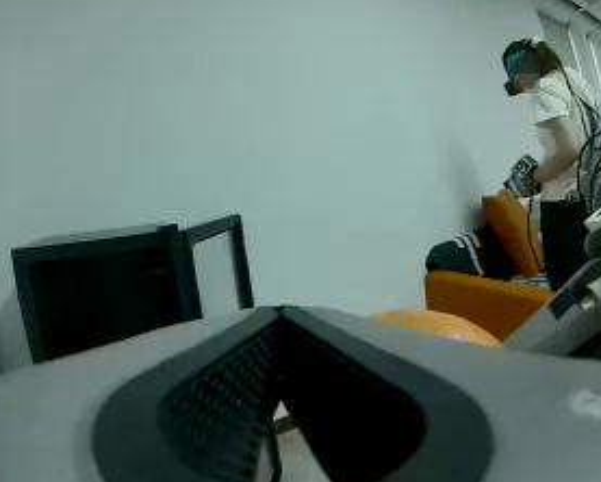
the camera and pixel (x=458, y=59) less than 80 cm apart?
No.
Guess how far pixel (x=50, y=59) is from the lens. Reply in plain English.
Somewhere near 82.3 cm.
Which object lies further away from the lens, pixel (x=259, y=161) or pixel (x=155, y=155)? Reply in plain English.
pixel (x=259, y=161)
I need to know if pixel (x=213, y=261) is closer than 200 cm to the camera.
Yes.
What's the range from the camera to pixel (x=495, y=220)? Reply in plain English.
I'd estimate 180.9 cm.
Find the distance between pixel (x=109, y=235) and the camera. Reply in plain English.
72.6 cm.
